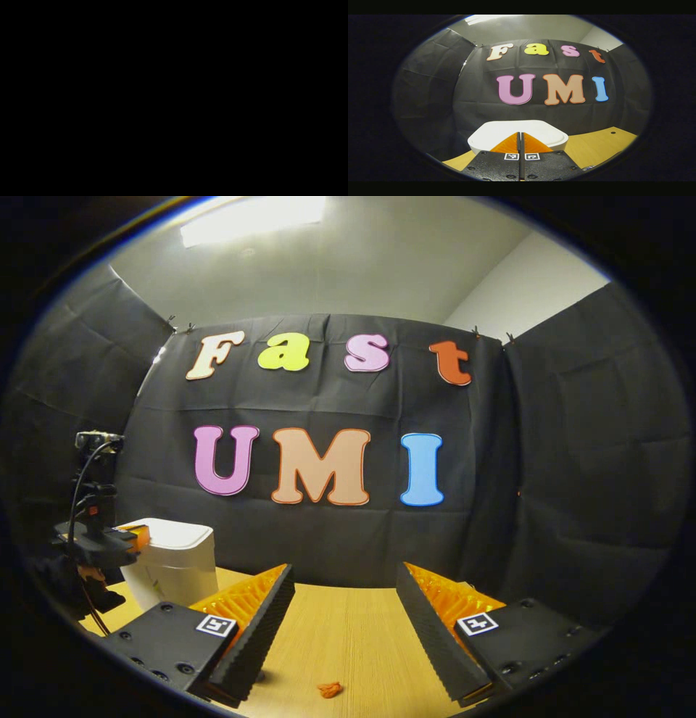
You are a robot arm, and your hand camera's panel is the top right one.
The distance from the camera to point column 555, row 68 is 603 mm.
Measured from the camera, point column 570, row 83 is 568 mm away.
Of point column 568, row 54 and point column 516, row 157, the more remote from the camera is point column 568, row 54.
